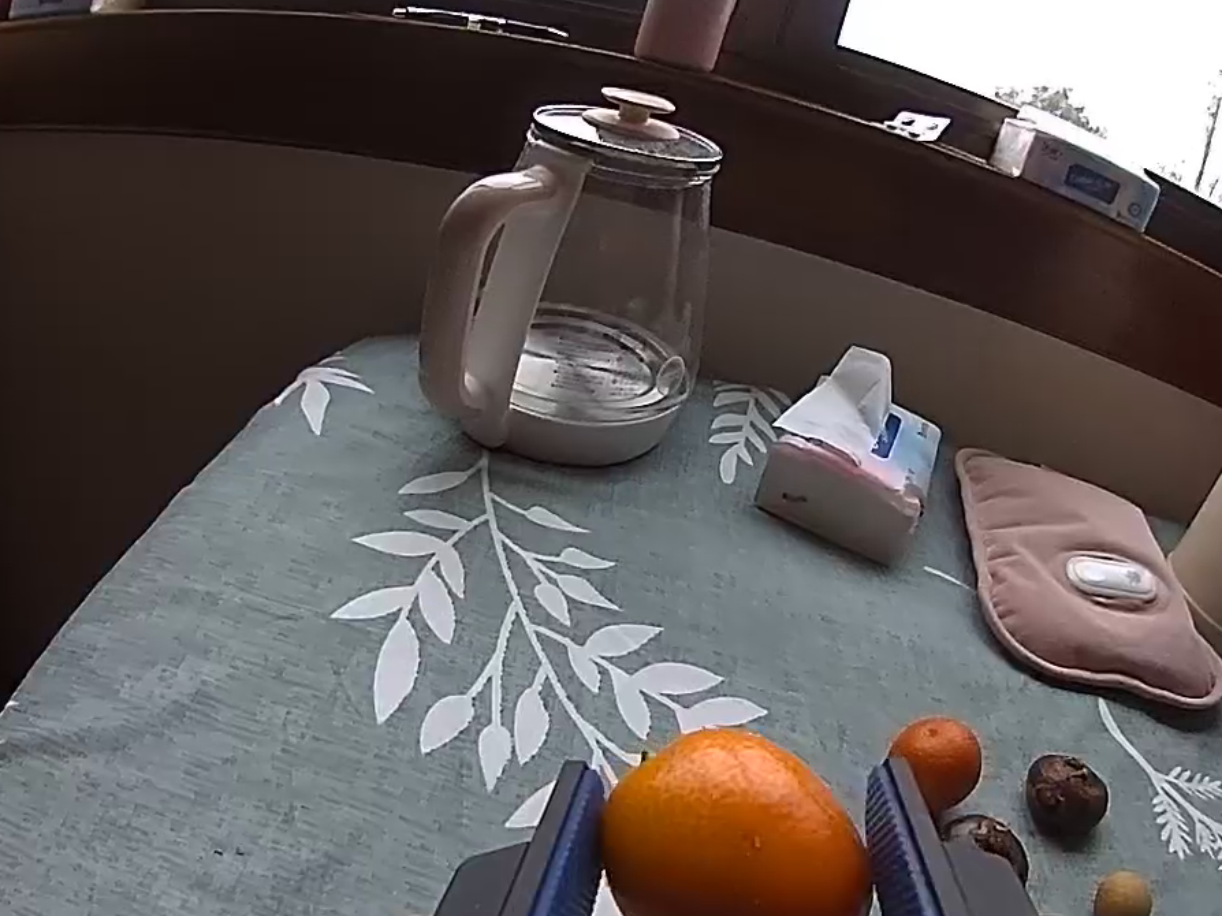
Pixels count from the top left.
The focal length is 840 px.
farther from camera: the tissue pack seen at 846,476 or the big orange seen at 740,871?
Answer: The tissue pack
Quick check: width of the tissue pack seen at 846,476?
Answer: Approximately 9.6 centimetres
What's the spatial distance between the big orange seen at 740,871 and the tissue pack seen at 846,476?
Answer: Approximately 38.5 centimetres
